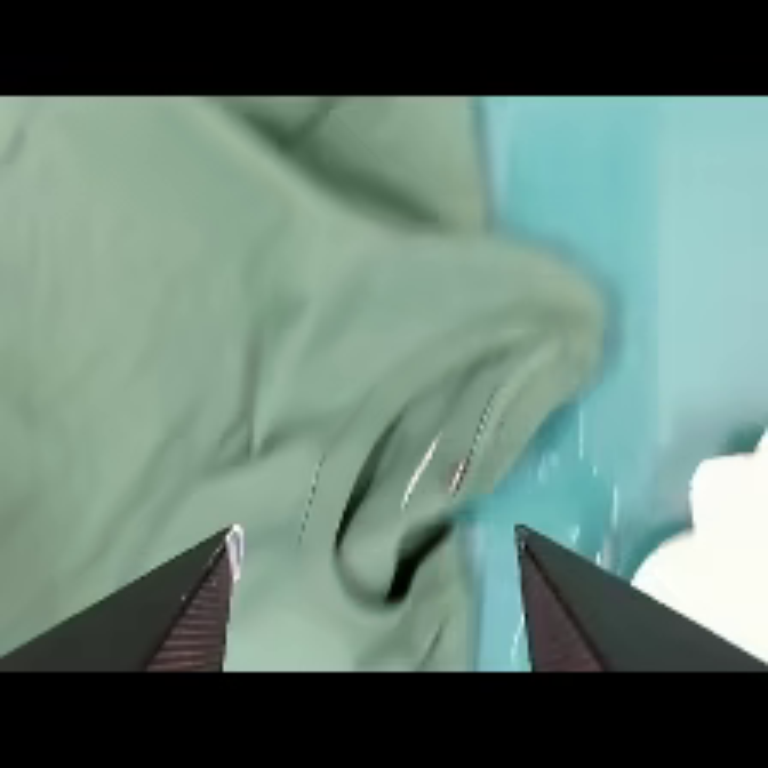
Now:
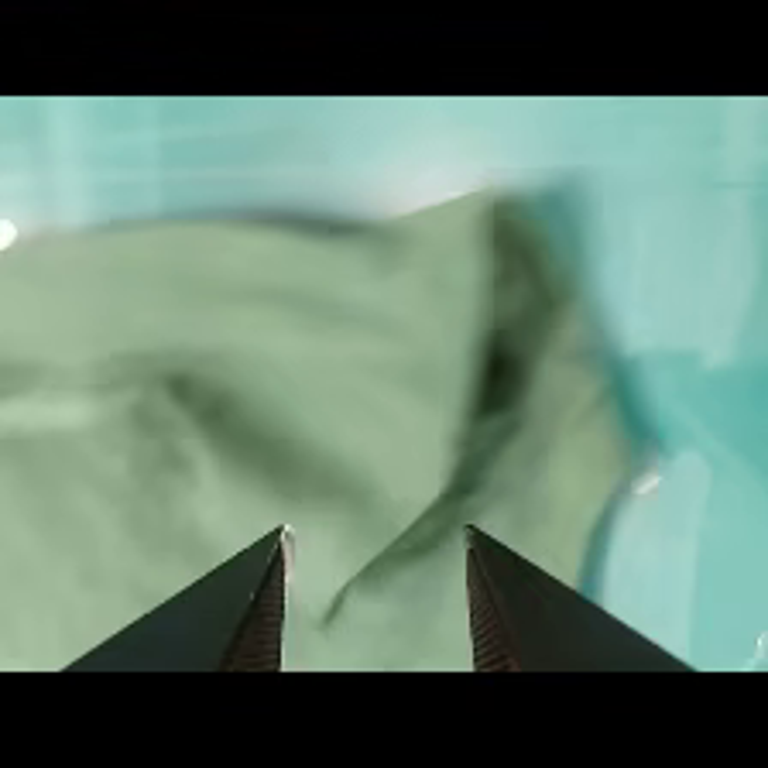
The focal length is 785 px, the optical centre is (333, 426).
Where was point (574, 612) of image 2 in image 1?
on the gripper
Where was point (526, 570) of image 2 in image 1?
on the gripper
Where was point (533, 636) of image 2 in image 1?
on the gripper
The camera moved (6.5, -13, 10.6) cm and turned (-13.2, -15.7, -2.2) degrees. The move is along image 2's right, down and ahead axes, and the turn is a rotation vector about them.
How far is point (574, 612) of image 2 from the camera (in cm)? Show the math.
Same point in image 1: it moves with the camera, so can't triangulate
Estimated depth ≈ 12.8 cm
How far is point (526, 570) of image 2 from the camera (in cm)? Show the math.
Same point in image 1: it moves with the camera, so can't triangulate
Estimated depth ≈ 14.7 cm
